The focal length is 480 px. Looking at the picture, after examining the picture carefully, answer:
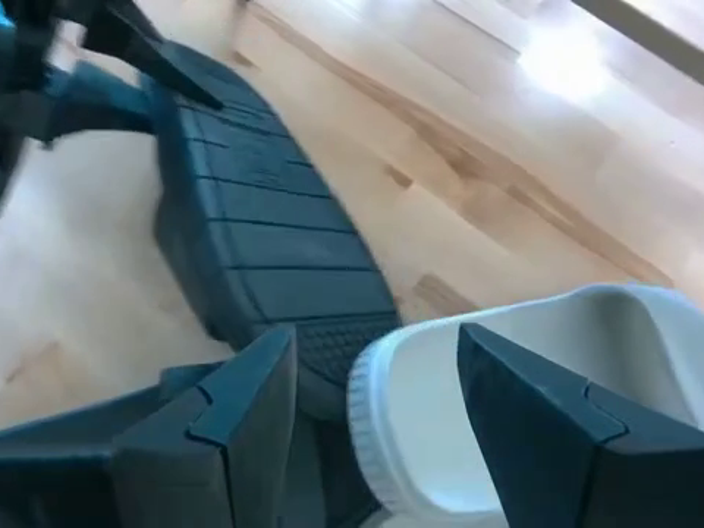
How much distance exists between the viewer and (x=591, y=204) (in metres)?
0.332

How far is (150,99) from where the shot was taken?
0.244m

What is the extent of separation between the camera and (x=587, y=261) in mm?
318

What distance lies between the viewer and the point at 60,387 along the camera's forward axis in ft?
0.854

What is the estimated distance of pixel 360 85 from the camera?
13.60 inches

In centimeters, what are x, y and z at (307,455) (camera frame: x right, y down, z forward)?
(-2.0, 8.7, 21.6)

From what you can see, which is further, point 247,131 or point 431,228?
point 431,228

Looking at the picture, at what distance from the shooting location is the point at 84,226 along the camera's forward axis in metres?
0.291

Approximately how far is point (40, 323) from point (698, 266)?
42.0cm

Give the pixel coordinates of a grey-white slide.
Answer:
(442, 393)

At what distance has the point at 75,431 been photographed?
23.8 cm

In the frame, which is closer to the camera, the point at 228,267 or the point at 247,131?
the point at 228,267

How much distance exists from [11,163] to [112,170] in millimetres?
91

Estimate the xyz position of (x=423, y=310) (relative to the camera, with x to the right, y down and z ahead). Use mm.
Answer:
(44, 29, 296)

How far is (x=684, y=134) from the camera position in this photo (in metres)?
0.358

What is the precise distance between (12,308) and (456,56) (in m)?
0.345

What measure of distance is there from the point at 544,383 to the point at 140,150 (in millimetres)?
305

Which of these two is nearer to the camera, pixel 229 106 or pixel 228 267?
pixel 228 267
